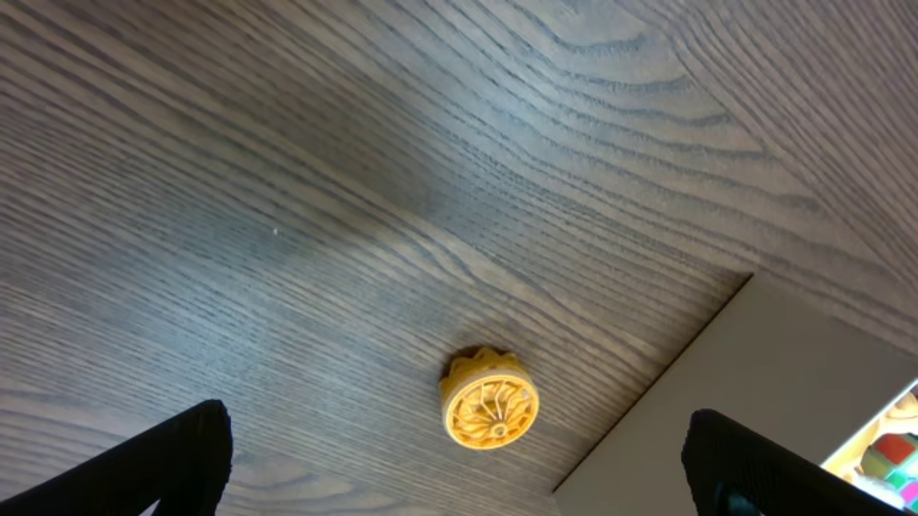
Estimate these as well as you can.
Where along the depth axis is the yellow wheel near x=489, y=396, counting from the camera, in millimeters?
238 mm
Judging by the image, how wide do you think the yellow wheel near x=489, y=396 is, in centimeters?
4.9 cm
